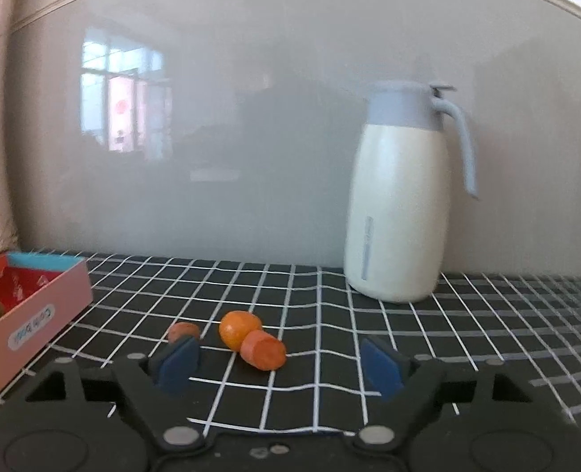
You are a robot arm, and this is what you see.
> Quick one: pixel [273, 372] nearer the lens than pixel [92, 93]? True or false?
True.
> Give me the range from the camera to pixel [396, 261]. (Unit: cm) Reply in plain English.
In this image, the depth of pixel [396, 261] is roughly 36.4 cm.
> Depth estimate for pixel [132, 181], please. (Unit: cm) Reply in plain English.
From where the picture was taken, pixel [132, 181] is about 50.6 cm away.
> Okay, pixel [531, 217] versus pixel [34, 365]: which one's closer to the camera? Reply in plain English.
Between pixel [531, 217] and pixel [34, 365], the one closer to the camera is pixel [34, 365].
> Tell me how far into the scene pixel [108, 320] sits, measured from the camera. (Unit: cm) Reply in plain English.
From the viewpoint of this photo, pixel [108, 320] is 31.7 cm away.
